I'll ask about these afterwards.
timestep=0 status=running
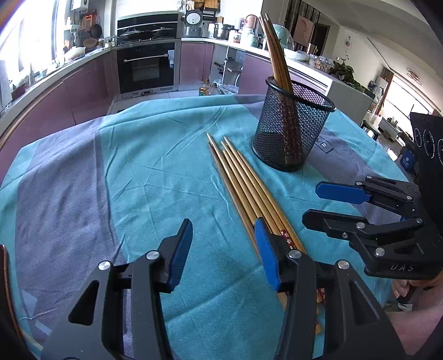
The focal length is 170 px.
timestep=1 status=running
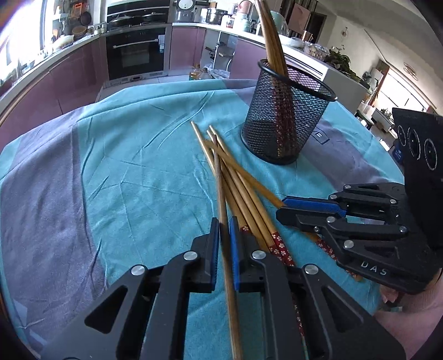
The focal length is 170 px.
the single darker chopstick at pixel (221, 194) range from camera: 14.7 cm
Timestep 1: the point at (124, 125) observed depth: 17.8 cm
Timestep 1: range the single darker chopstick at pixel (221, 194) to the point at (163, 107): 15.0 cm
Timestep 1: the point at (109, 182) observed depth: 13.6 cm
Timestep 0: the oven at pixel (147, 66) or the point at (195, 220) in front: the point at (195, 220)
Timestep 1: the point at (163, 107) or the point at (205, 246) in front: the point at (205, 246)
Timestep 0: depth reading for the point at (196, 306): 9.8 cm
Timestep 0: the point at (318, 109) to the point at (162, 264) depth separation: 6.7 cm
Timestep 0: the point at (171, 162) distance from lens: 19.0 cm
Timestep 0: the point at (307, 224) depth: 12.3 cm
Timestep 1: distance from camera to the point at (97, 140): 15.7 cm
